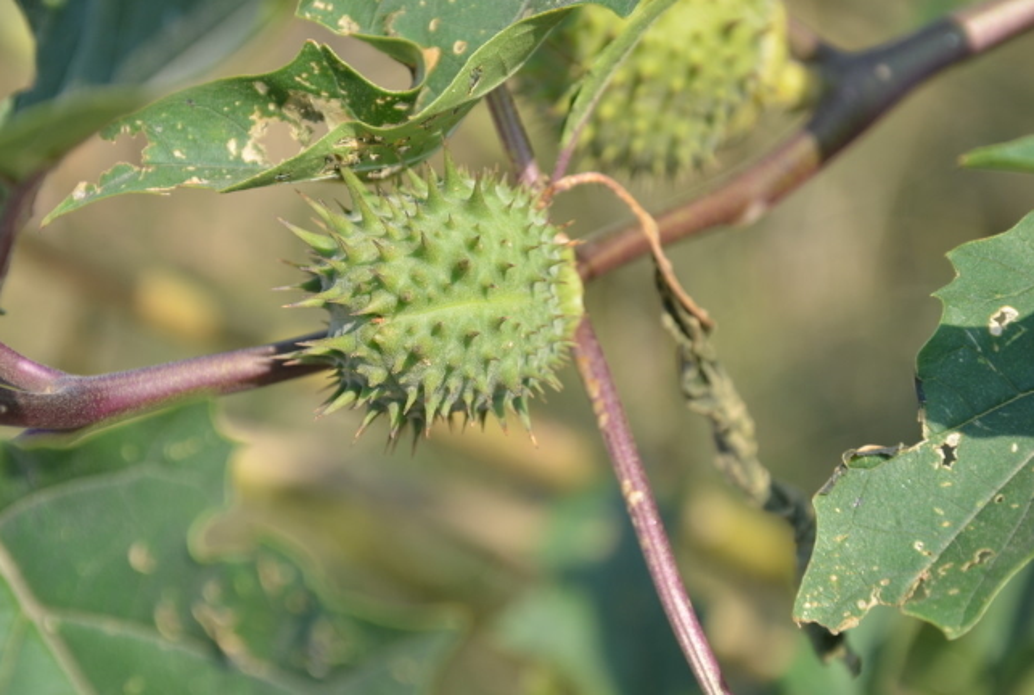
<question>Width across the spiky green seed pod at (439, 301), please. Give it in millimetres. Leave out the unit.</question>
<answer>42</answer>
